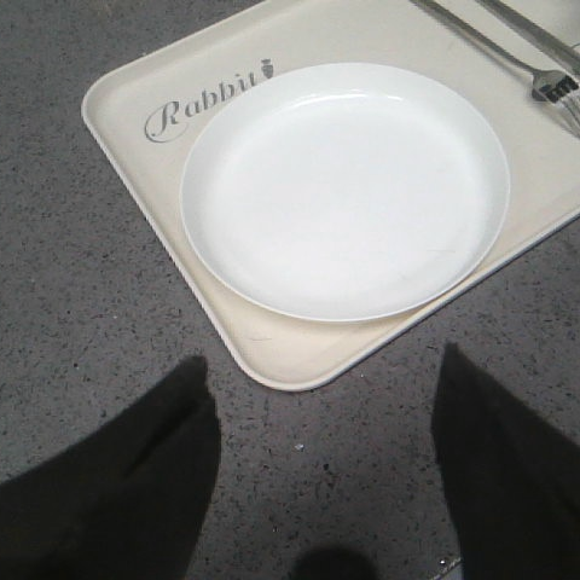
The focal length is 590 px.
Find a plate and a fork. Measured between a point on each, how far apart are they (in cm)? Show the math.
Plate: pixel (344, 192), depth: about 35.0 cm
Fork: pixel (554, 87), depth: about 36.7 cm
Gap across the image: about 14.5 cm
Depth gap = 36.7 - 35.0 = 1.7 cm
Total distance = sqrt(gap across the image^2 + depth gap^2) = sqrt(14.5^2 + 1.7^2) = 14.6 cm
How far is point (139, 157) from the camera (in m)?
0.378
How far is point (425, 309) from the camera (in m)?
0.299
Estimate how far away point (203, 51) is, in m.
0.426
